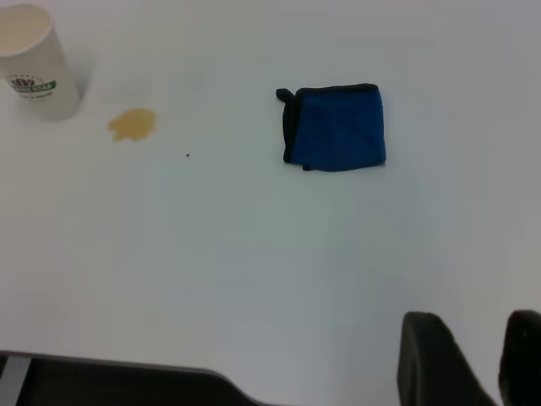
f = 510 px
gripper opening for the stain	58 millimeters
the rag span across	113 millimeters
the cup distance to camera	544 millimeters
the stain distance from viewpoint	622 millimeters
